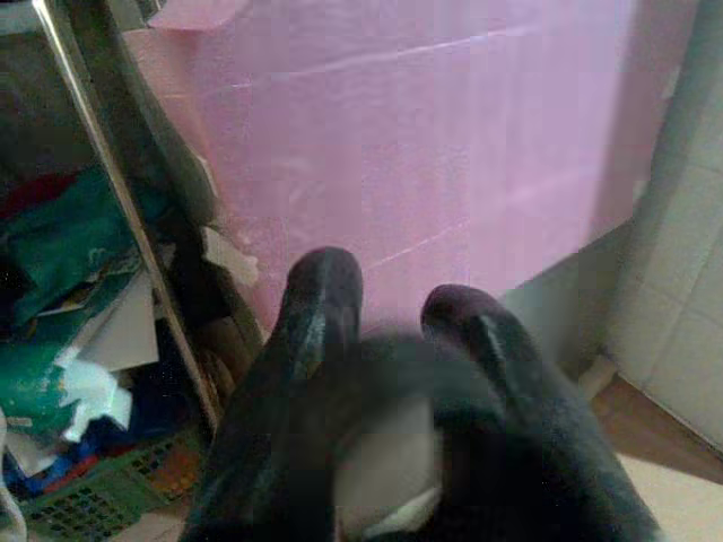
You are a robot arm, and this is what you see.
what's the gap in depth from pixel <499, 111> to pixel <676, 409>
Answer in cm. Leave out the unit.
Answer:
46.7
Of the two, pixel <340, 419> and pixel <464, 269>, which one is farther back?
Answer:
pixel <464, 269>
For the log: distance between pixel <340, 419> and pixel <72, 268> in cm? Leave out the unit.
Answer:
65.6
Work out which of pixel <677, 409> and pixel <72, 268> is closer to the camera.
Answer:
pixel <72, 268>
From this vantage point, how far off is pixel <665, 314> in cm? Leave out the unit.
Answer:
83.8
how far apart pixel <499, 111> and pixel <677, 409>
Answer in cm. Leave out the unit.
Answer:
79.2
